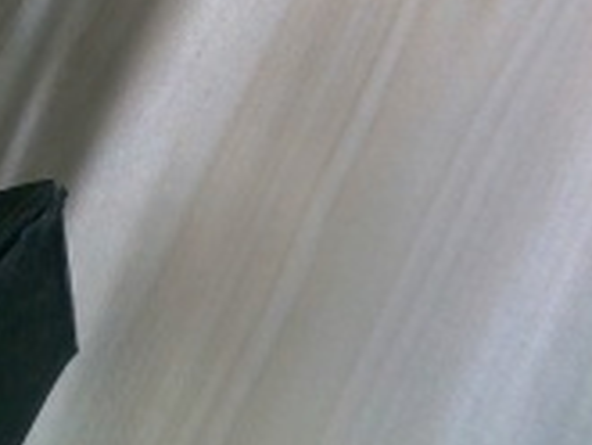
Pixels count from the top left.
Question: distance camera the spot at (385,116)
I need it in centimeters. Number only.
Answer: 15.7

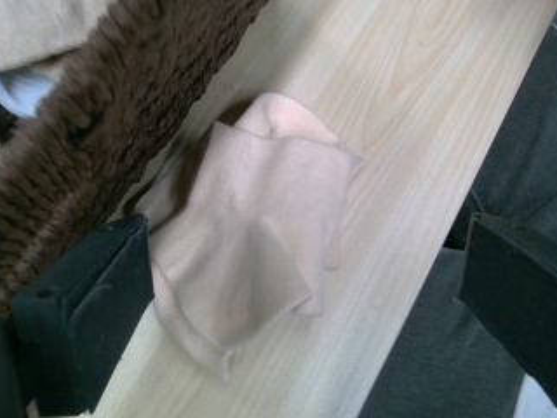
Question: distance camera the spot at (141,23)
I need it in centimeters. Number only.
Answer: 8.0

